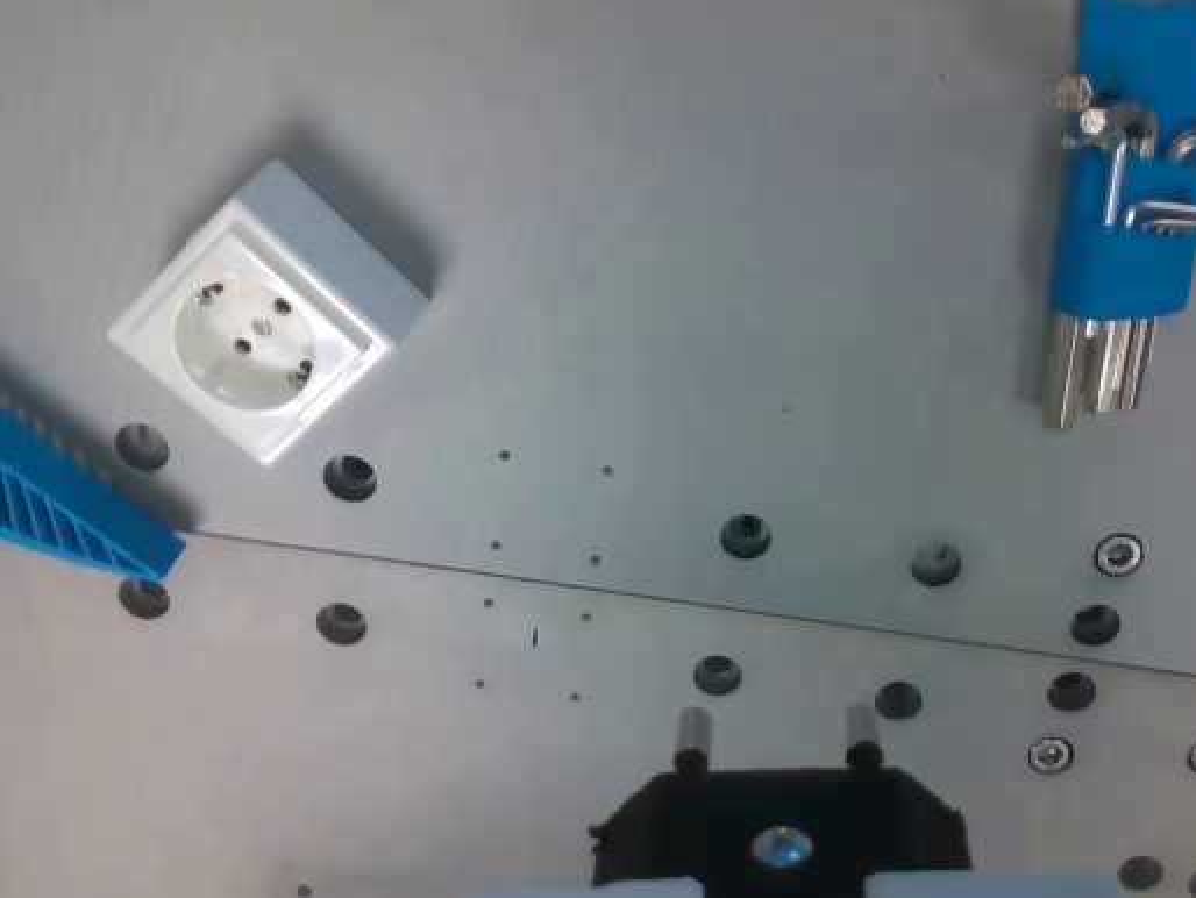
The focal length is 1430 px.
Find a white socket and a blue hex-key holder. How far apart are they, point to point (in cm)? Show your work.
White socket: at (275, 305), depth ≈ 43.2 cm
Blue hex-key holder: at (1145, 84), depth ≈ 42.7 cm
Gap across the image ≈ 26.7 cm
Depth gap = 43.2 - 42.7 = 0.5 cm
Distance = sqrt(gap across the image^2 + depth gap^2) = sqrt(26.7^2 + 0.5^2) = 26.7 cm
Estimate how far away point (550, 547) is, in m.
0.507
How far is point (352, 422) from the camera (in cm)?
48.5
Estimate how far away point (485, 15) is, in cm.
42.5
